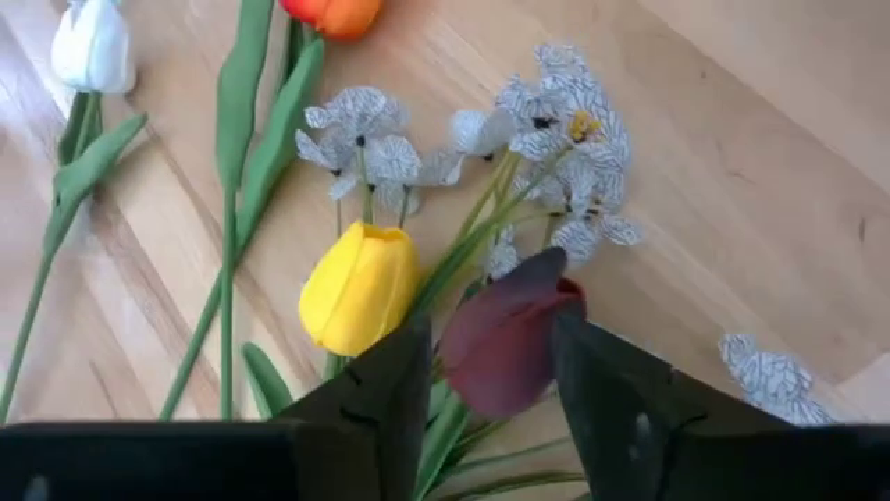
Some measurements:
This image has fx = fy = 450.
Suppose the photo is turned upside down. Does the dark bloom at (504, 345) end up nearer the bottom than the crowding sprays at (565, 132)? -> no
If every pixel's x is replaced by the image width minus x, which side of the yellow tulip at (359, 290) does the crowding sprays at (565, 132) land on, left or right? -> left
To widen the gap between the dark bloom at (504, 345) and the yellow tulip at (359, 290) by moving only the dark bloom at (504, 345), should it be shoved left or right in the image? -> right
